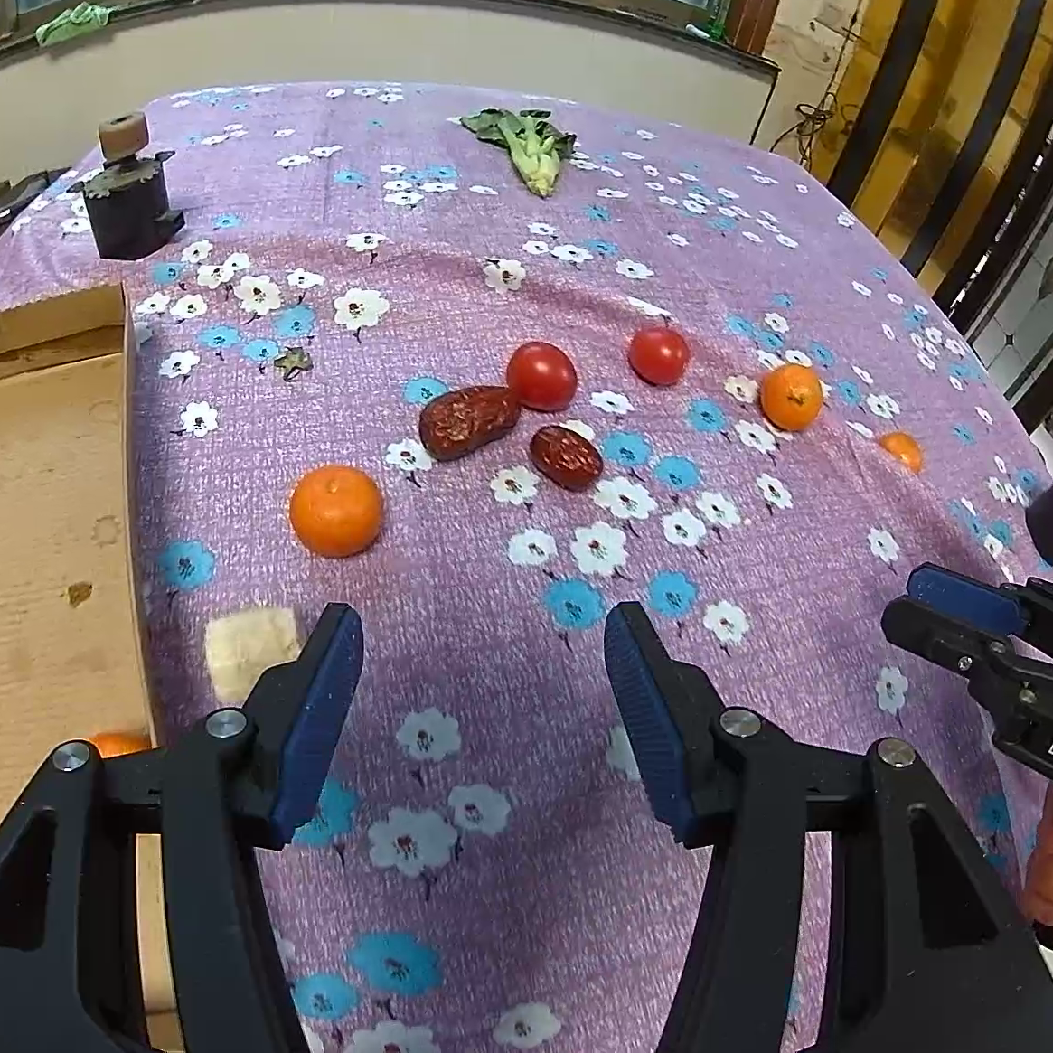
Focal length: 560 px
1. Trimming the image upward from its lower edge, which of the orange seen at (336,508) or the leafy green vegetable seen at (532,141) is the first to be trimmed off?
the orange
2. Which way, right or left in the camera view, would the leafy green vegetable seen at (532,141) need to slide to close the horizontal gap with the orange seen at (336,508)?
left
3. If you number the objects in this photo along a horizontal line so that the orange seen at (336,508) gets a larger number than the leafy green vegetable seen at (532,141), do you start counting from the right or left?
right
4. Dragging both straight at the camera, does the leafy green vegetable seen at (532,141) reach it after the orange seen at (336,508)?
yes
